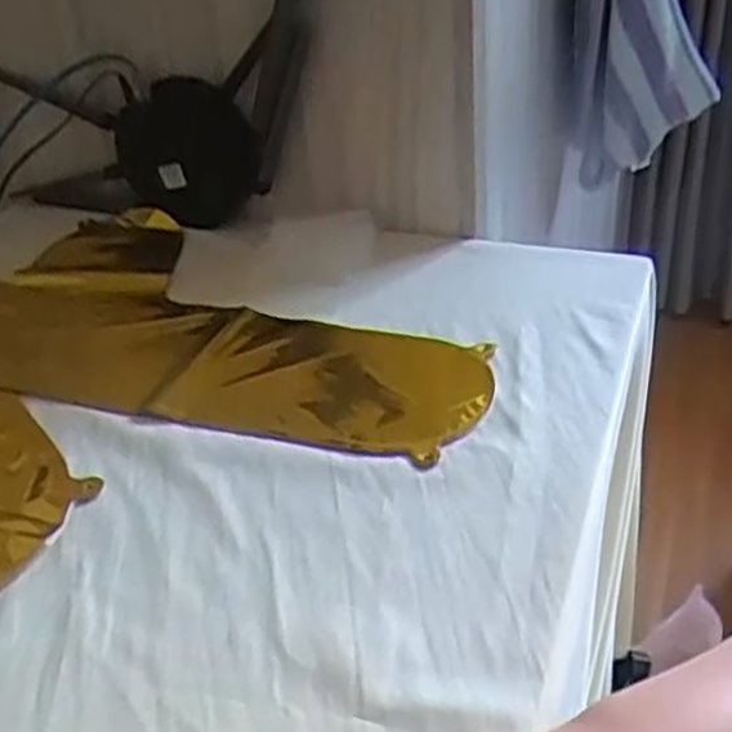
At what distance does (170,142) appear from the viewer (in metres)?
0.72

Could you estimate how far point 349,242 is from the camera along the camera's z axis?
675 millimetres

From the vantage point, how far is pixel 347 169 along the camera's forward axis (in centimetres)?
70.7

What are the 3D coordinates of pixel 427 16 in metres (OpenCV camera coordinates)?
(0.039, -0.225, 0.592)

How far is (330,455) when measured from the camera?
492 millimetres

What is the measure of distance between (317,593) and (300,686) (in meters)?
0.05

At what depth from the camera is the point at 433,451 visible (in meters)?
0.48

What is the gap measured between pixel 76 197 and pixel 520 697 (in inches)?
23.62

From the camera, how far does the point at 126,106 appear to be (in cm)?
72.1

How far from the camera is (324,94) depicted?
2.180 feet

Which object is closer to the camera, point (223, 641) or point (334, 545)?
point (223, 641)

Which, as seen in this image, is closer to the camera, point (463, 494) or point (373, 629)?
point (373, 629)

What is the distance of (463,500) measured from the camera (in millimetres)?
456

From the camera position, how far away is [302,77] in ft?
2.17

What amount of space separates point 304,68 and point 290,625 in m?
0.42

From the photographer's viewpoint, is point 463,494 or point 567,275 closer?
point 463,494

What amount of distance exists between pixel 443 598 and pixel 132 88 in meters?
0.49

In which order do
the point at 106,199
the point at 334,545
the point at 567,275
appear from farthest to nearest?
the point at 106,199
the point at 567,275
the point at 334,545

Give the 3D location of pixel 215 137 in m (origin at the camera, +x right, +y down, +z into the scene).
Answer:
(-0.115, -0.175, 0.702)

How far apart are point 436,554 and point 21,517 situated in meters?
0.21

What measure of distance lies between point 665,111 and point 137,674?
833 millimetres

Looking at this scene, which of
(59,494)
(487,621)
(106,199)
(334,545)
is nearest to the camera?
(487,621)

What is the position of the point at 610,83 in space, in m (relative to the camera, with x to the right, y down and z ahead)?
(0.226, -0.262, 0.852)
